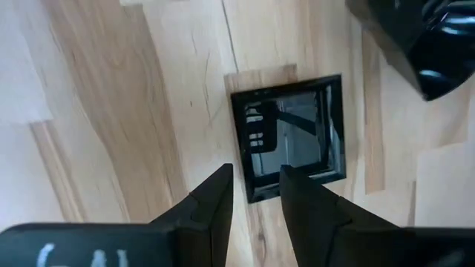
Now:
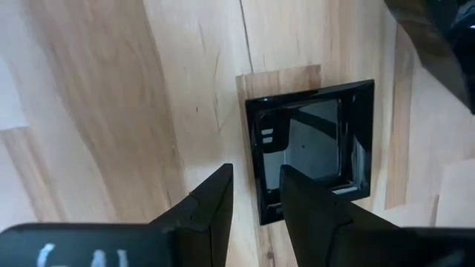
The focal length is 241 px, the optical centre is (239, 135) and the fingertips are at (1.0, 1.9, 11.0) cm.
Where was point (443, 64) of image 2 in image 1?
[402, 63]
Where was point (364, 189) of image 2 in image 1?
[341, 172]
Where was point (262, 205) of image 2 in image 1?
[250, 188]
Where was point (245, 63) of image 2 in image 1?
[231, 64]
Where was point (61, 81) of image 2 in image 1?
[80, 84]
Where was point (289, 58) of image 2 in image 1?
[269, 59]
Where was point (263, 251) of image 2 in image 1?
[255, 234]
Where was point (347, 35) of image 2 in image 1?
[318, 38]
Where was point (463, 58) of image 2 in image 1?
[419, 56]
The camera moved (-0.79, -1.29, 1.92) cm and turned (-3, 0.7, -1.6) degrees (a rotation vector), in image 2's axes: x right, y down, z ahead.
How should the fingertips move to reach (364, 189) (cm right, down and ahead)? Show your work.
Match in image 1: (341, 172)
Lens distortion: small
Without the rotation = (341, 172) rotated by (3, -0.7, 1.6) degrees = (336, 162)
Disparity in x = 336 - 364 = -28 px
Pixels from centre = 336 - 239 = 97 px
Depth = (focal length * move right - pixels from centre * move ahead) / disparity = (241 * (-0.79) - 97 * 1.92) / (-28) = (-190.39 - 186.24) / (-28) = -376.63 / (-28) = 13.5 cm
Right of the camera = (x - centre x) * depth / focal length = (364 - 239) * 13.5 / 241 = 7.0 cm
Down from the camera = (y - centre y) * depth / focal length = (189 - 135) * 13.5 / 241 = 3.0 cm
From the fingertips = (right, down, depth) - fingertips = (7.0, 3.0, 13.5) - (1.0, 1.9, 11.0) = (6.0, 1.1, 2.5) cm
Between the fingers? no
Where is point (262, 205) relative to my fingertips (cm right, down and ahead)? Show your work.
Match in image 1: (250, 188)
Lens distortion: small
Without the rotation = (250, 188) rotated by (3, -0.7, 1.6) degrees = (246, 175)
Disparity in y = 175 - 205 = -30 px
Pixels from centre = 175 - 135 = 40 px
Depth = (focal length * move down - pixels from centre * move ahead) / disparity = (241 * (-1.29) - 40 * 1.92) / (-30) = (-310.89 - 76.8) / (-30) = -387.69 / (-30) = 12.9 cm
Right of the camera = (x - centre x) * depth / focal length = (262 - 239) * 12.9 / 241 = 1.2 cm
Down from the camera = (y - centre y) * depth / focal length = (205 - 135) * 12.9 / 241 = 3.7 cm
From the fingertips = (right, down, depth) - fingertips = (1.2, 3.7, 12.9) - (1.0, 1.9, 11.0) = (0.2, 1.8, 1.9) cm
Between the fingers? no
